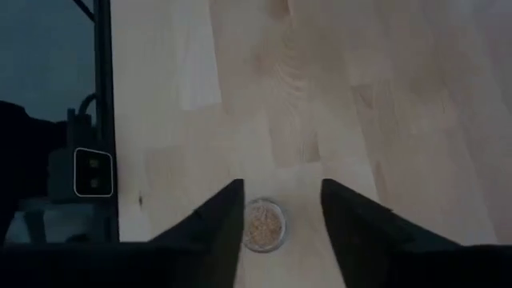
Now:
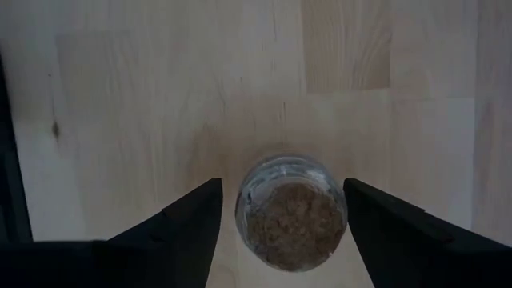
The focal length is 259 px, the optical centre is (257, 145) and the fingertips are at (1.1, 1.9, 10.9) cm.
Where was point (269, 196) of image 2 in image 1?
[253, 214]
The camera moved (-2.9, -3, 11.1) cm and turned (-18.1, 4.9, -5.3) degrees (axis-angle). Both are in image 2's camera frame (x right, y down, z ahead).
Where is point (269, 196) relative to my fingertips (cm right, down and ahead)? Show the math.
Same point in image 1: (253, 214)
Lens distortion: small
Without the rotation = (253, 214) rotated by (18.1, -4.9, 5.3) degrees = (229, 129)
Shift in y = 129 - 196 = -67 px
Pixels from centre = 129 - 145 = -16 px
Depth = (focal length * move down - pixels from centre * move ahead) / shift = (259 * (-3) - (-16) * 11.1) / (-67) = (-777 - (-177.6)) / (-67) = -599.4 / (-67) = 8.9 cm
Right of the camera = (x - centre x) * depth / focal length = (269 - 257) * 8.9 / 259 = 0.4 cm
Down from the camera = (y - centre y) * depth / focal length = (196 - 145) * 8.9 / 259 = 1.8 cm
Offset = (right, down, depth) - fingertips = (0.4, 1.8, 8.9) - (1.1, 1.9, 10.9) = (-0.7, -0.1, -2.0) cm
Between the fingers? yes
